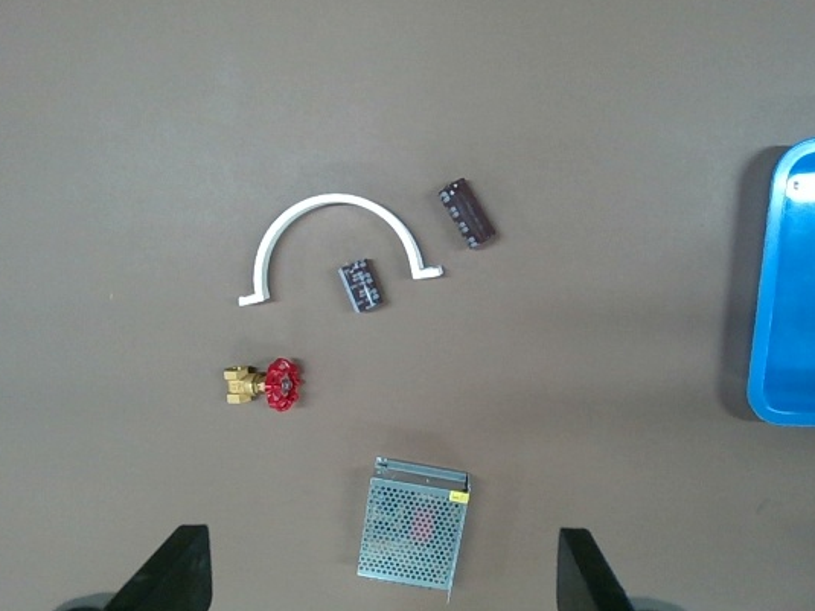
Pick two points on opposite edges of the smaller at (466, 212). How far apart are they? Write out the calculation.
True size ≈ 6.3 cm
Edges: (449, 183), (485, 242)
Apparent size = √((485 - 449)² + (242 - 183)²) = 69 px
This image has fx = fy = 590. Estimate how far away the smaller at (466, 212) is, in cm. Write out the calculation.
Distance from the camera = focal length × true size / apparent size = 590 × 6.3 / 69 = 53.9 cm
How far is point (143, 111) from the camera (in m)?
0.569
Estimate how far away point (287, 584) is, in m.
0.650
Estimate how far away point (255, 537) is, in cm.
64.2
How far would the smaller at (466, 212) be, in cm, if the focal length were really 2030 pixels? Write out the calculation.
Distance from the camera = focal length × true size / apparent size = 2030 × 6.3 / 69 = 185.3 cm
